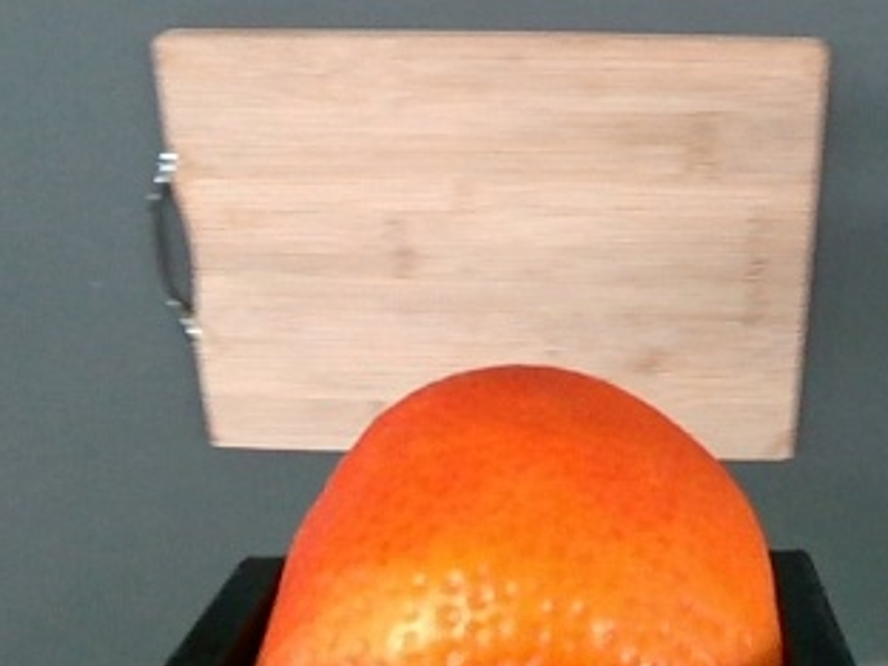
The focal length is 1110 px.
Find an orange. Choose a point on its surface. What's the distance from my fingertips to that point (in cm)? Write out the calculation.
Where the fingertips would meet: at (528, 648), depth ≈ 16.4 cm
Orange: at (516, 633), depth ≈ 10.8 cm
Ahead = object depth − fingertip depth = 10.8 − 16.4 = -5.6 cm
Right of the fingertips ≈ 0.2 cm
Down from the fingertips ≈ -2.3 cm
Total distance = √(ahead² + right² + down²) = √((-5.6)² + 0.2² + (-2.3)²) = 6.1 cm
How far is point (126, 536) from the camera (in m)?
0.671
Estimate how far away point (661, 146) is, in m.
0.557
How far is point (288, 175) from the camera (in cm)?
56.9
